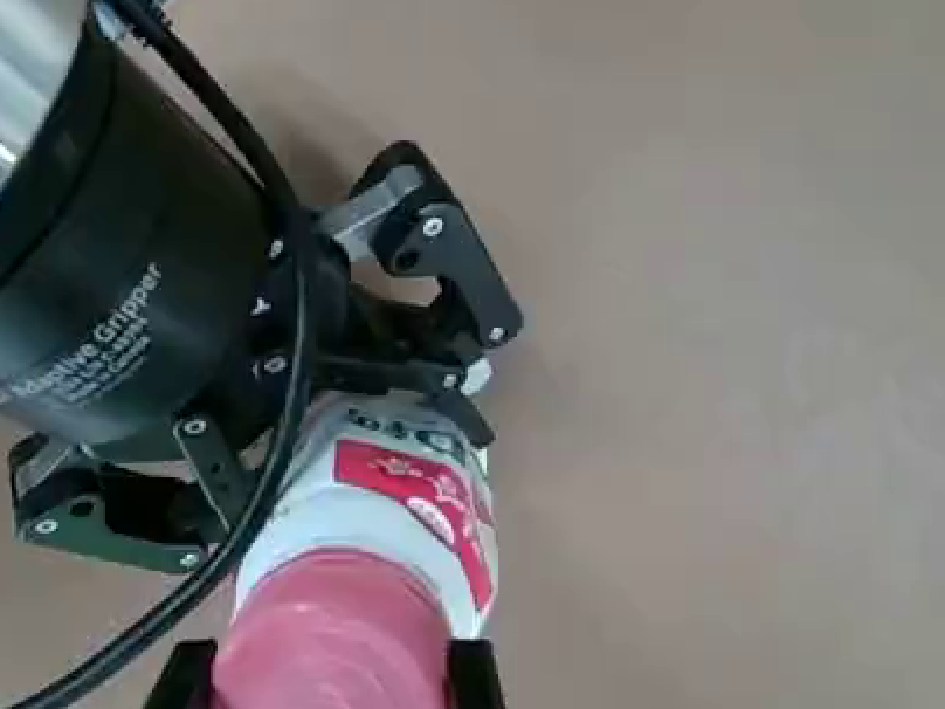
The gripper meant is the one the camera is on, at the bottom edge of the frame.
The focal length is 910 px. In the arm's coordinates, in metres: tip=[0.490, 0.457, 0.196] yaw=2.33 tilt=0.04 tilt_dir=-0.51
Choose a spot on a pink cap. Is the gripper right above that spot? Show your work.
Pink cap: at (328, 682)
Going straight down, the gripper lands at: (339, 676)
Error right in the image: about 0.000 m
Error up in the image: about 0.006 m
Image right, in the arm's axes = (cos(yaw), sin(yaw)) = (cos(2.33), sin(2.33)) = (-0.688, 0.725)
Image up, in the arm's axes = (-sin(yaw), cos(yaw)) = (-0.725, -0.688)
Move = error right * image right + error up * image up = 0.000 * (-0.688, 0.725) + 0.006 * (-0.725, -0.688) = (-0.004, -0.004) m
New position = tip + move = (0.490, 0.457) + (-0.004, -0.004) = (0.486, 0.453) m
Length of the move = sqrt((-0.004)^2 + (-0.004)^2) = 0.006 m
Lined up (within 0.02 m)? 0.006 < 0.02, so yes
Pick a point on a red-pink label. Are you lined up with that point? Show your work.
Red-pink label: at (412, 487)
Going straight down, the gripper lands at: (339, 676)
Error right in the image: about 0.012 m
Error up in the image: about 0.023 m
Image right, in the arm's axes = (cos(yaw), sin(yaw)) = (cos(2.33), sin(2.33)) = (-0.688, 0.725)
Image up, in the arm's axes = (-sin(yaw), cos(yaw)) = (-0.725, -0.688)
Move = error right * image right + error up * image up = 0.012 * (-0.688, 0.725) + 0.023 * (-0.725, -0.688) = (-0.025, -0.007) m
New position = tip + move = (0.490, 0.457) + (-0.025, -0.007) = (0.465, 0.450) m
Length of the move = sqrt((-0.025)^2 + (-0.007)^2) = 0.026 m
Lined up (within 0.02 m)? 0.026 >= 0.02, so no
